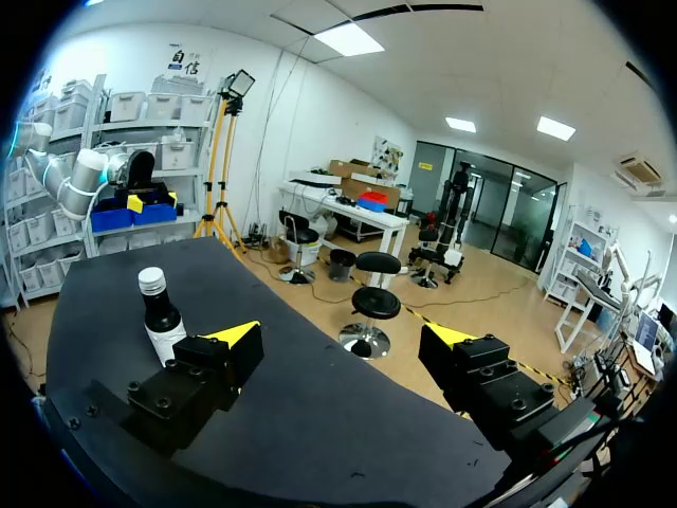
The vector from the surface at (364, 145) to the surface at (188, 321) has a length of 399.5 cm.
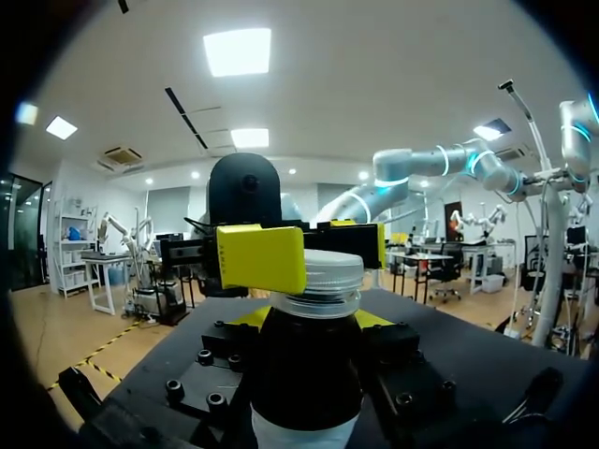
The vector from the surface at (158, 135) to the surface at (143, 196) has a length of 274.8 cm.
